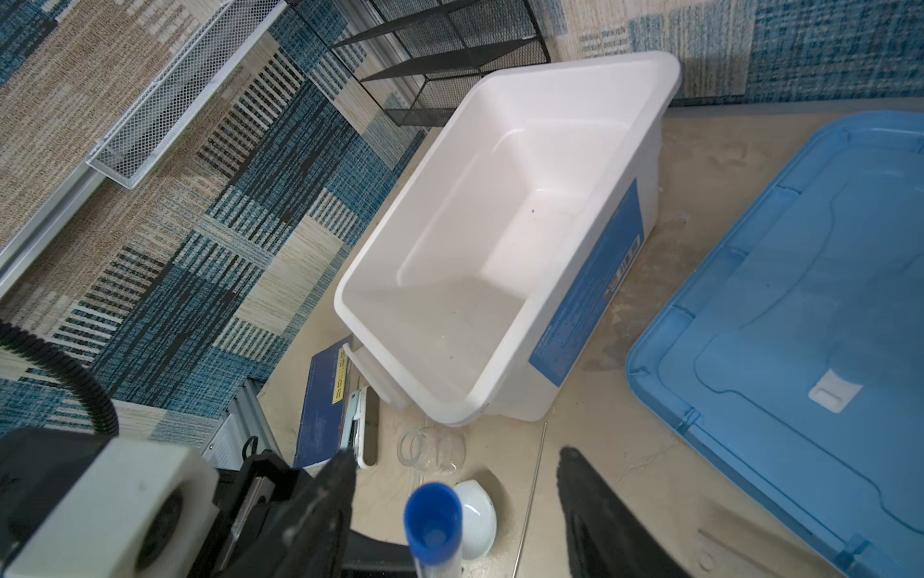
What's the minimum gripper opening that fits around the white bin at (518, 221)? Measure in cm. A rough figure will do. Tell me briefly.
That'd be about 26cm.
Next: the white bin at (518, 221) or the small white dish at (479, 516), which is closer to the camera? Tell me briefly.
The small white dish, it seems.
